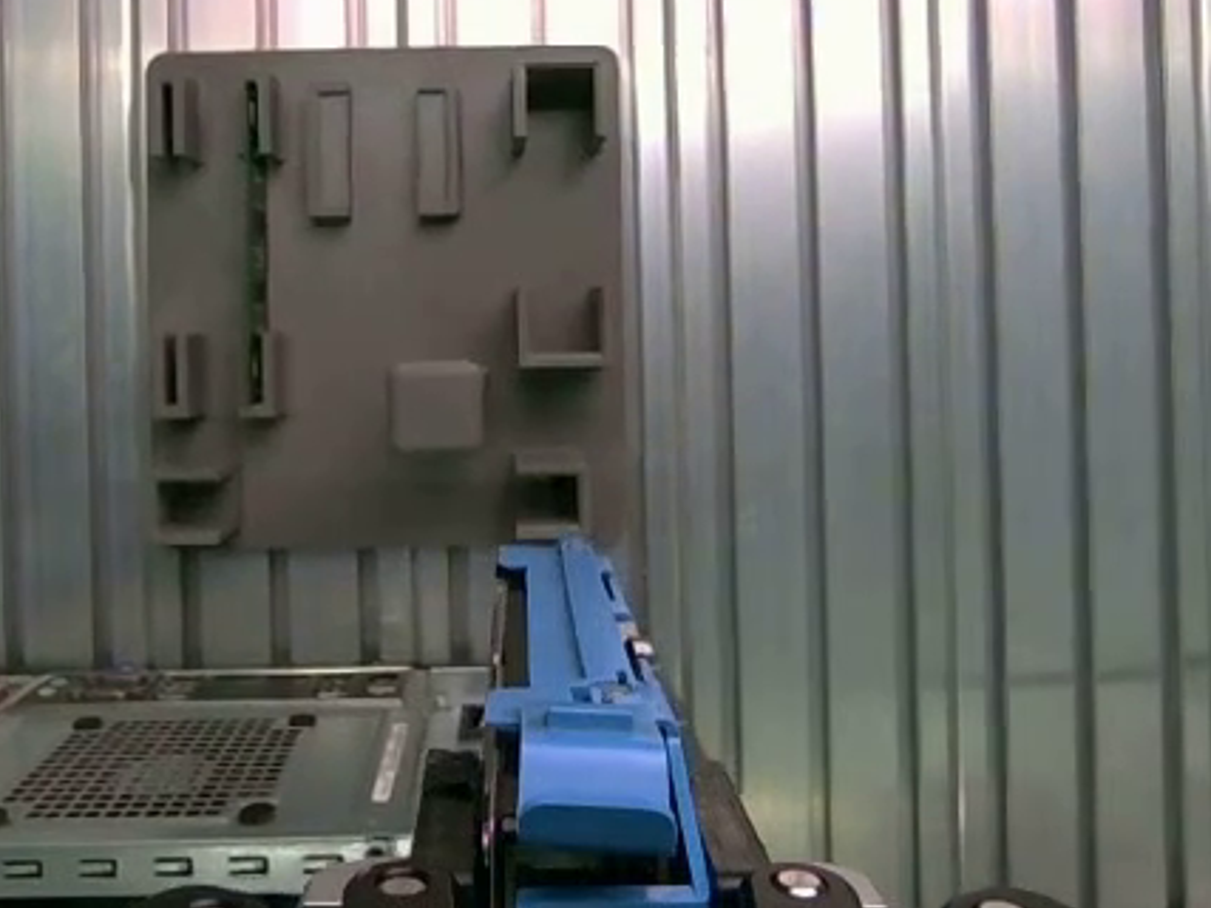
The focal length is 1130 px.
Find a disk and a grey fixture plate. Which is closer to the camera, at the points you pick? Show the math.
Disk: pixel (577, 730), depth: about 13.2 cm
Grey fixture plate: pixel (384, 305), depth: about 48.5 cm
Compare the depths: 13.2 < 48.5
Closer: disk
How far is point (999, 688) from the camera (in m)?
0.503
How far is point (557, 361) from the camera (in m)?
0.453
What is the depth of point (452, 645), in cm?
49.7
